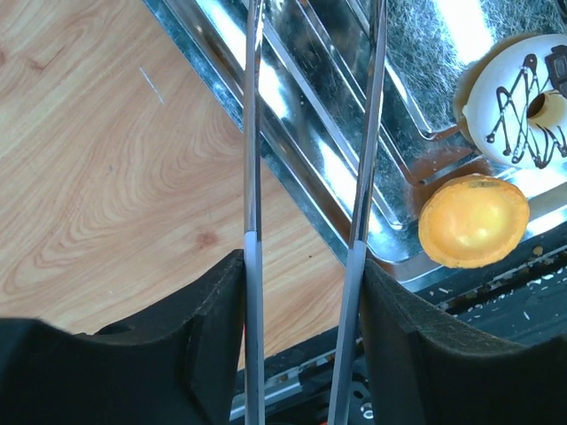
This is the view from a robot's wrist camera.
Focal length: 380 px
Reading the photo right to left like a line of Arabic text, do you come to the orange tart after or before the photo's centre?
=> before
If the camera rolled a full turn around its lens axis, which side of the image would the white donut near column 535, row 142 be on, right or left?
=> right
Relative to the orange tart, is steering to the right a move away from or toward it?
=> toward
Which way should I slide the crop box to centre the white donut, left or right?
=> right
